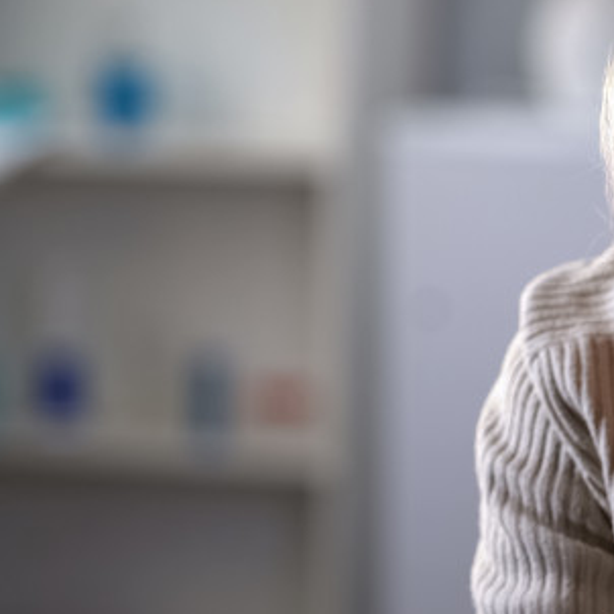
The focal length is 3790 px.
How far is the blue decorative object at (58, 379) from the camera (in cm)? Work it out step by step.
Edge pixels: (61, 346), (61, 423)
Real span ≈ 12.3 cm
Span in the image = 423 - 346 = 77 px
Distance = focal length · real span / span in the image = 3790 · 12.3 / 77 = 605.4 cm
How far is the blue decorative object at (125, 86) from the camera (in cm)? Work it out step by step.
Edge pixels: (125, 51), (125, 130)
Real span ≈ 12.4 cm
Span in the image = 130 - 51 = 79 px
Distance = focal length · real span / span in the image = 3790 · 12.4 / 79 = 594.9 cm
